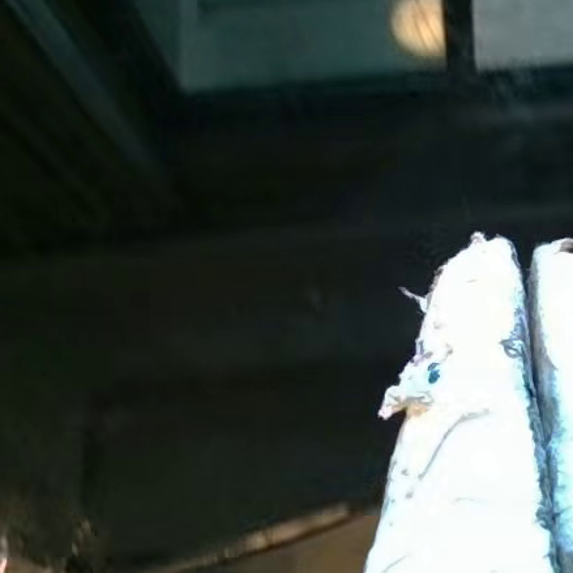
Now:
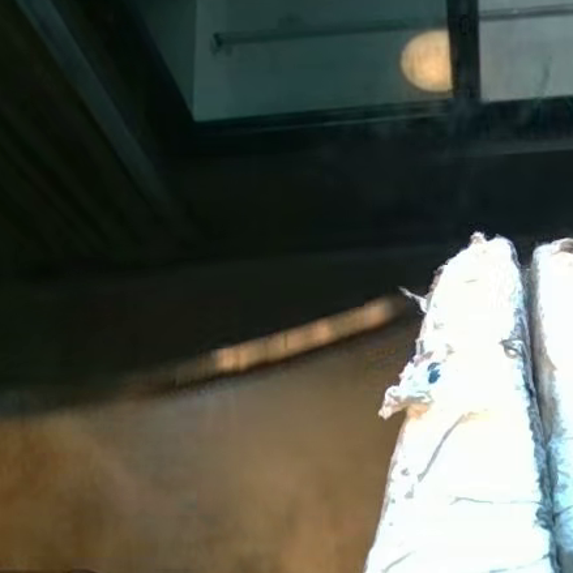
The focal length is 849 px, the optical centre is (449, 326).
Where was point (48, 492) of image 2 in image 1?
hidden
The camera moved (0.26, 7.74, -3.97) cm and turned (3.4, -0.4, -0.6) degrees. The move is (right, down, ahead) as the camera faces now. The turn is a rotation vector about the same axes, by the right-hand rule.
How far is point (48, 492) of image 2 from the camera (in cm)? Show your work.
Same point in image 1: hidden, so can't triangulate
Depth by eye ≈ 74.3 cm
